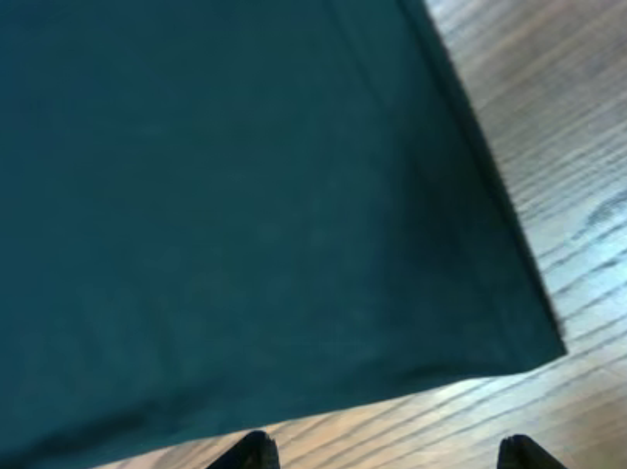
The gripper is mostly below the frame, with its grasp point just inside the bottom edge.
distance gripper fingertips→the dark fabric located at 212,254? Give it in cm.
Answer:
12.8 cm
